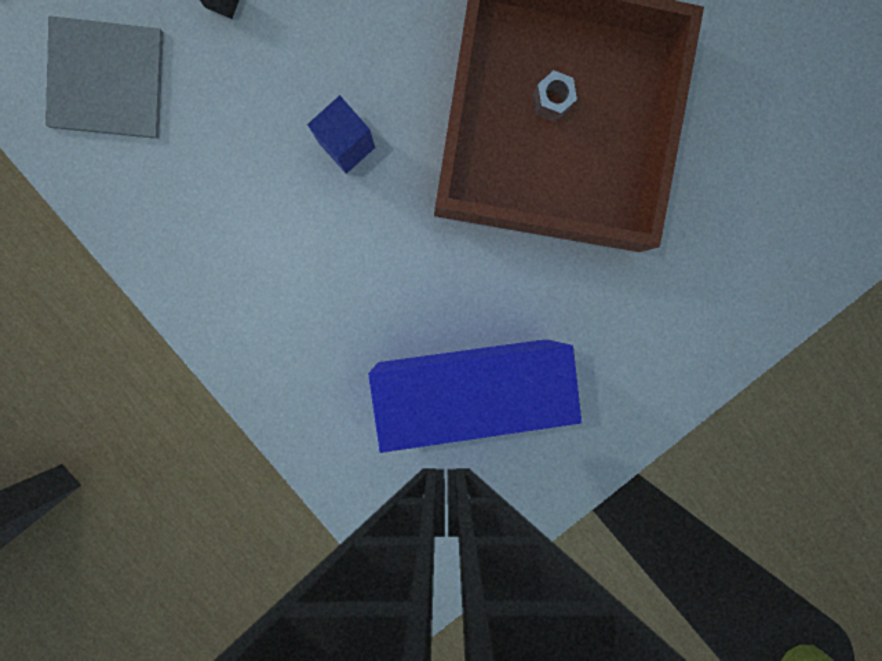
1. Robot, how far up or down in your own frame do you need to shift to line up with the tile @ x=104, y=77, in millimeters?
207 millimetres up.
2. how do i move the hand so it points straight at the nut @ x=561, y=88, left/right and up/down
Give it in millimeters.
84 millimetres right, 204 millimetres up.
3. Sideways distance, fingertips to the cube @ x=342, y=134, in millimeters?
67 millimetres left.
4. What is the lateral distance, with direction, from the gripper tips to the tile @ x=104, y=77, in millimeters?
238 millimetres left.
